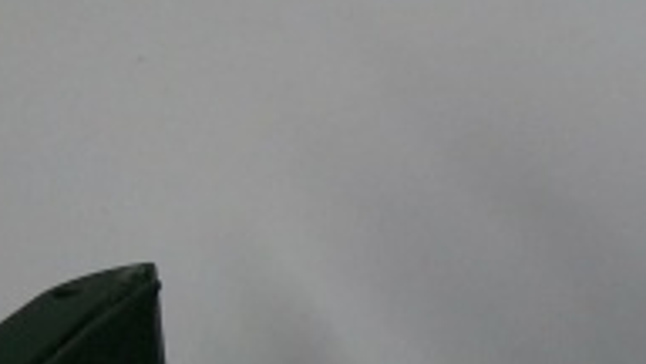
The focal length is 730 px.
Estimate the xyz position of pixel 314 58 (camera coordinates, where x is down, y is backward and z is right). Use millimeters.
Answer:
(-28, -176, -1)

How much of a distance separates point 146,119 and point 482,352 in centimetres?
9.3

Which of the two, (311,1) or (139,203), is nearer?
(139,203)

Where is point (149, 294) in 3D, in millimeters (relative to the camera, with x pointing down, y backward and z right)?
(13, -88, -20)

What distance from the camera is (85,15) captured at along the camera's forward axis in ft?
0.647

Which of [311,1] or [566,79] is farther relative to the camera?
[311,1]

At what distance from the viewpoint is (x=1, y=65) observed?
0.628 feet

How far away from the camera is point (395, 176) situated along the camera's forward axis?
153 millimetres

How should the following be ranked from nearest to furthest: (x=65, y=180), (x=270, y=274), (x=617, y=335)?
(x=617, y=335)
(x=270, y=274)
(x=65, y=180)

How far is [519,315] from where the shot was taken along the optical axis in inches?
5.15

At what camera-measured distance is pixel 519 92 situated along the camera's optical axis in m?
0.160

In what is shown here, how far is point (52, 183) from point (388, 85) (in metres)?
0.076

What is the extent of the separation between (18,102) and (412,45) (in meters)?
0.092

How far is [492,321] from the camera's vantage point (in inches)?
5.16

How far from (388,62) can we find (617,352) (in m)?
0.084

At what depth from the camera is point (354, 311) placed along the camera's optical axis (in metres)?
0.138

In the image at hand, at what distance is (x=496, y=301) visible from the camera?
0.133 m

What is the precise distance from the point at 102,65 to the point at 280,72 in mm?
43

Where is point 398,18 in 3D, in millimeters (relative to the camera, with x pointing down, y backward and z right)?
(-39, -179, 19)

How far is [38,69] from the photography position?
188 mm

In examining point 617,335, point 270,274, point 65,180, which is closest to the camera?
point 617,335

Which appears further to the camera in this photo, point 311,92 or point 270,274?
point 311,92

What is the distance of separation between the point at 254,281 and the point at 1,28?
0.333ft
